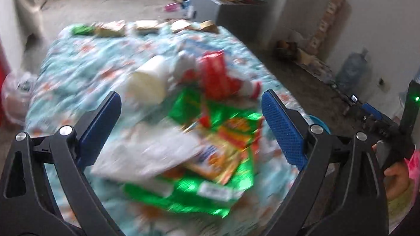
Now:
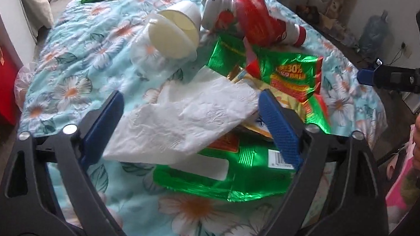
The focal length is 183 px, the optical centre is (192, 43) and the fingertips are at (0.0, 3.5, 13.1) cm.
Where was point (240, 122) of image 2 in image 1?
[182, 162]
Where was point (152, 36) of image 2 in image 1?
[128, 88]
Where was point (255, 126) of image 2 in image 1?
[195, 165]
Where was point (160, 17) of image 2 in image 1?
[135, 76]
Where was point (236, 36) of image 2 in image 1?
[198, 90]
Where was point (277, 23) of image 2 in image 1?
[233, 82]
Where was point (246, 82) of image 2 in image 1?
[195, 132]
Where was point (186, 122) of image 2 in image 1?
[146, 158]
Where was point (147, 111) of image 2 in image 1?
[121, 149]
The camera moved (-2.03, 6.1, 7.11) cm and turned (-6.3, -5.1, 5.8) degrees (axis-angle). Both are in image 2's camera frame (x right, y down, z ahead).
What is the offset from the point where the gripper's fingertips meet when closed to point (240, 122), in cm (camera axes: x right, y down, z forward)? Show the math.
In image 1: (182, 162)
Lens distortion: too large to triangulate
Depth: about 14.1 cm
Right of the camera: about 4.1 cm
Down from the camera: about 6.6 cm
From the fingertips = (right, down, depth) - fingertips = (4.1, 6.6, 14.1) - (0.0, 3.5, 13.1) = (4.1, 3.1, 1.0) cm
Between the fingers? no
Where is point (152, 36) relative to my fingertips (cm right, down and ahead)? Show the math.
In image 1: (128, 88)
Lens distortion: too large to triangulate
Depth: about 24.0 cm
Right of the camera = (x - centre x) * depth / focal length = (152 - 192) * 24.0 / 183 = -5.2 cm
Down from the camera = (y - centre y) * depth / focal length = (36 - 43) * 24.0 / 183 = -0.9 cm
From the fingertips = (right, down, depth) - fingertips = (-5.2, -0.9, 24.0) - (0.0, 3.5, 13.1) = (-5.2, -4.4, 10.9) cm
Between the fingers? no
